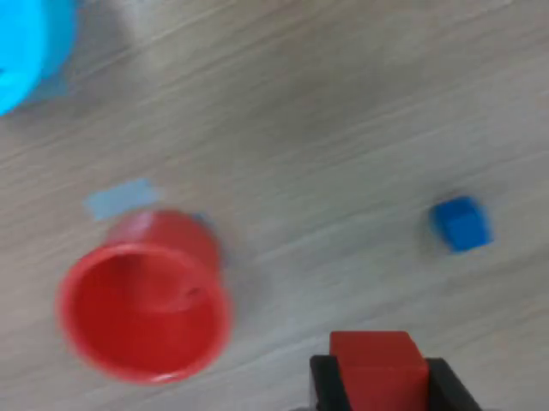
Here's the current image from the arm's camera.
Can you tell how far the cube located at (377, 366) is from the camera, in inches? about 5.8 inches
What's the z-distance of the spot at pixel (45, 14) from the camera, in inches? about 9.4 inches
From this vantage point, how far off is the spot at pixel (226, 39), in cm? about 31.0 centimetres
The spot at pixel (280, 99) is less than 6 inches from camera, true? no
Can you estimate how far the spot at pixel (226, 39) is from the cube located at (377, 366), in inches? about 8.9 inches
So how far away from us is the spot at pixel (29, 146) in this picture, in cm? about 33.1 centimetres
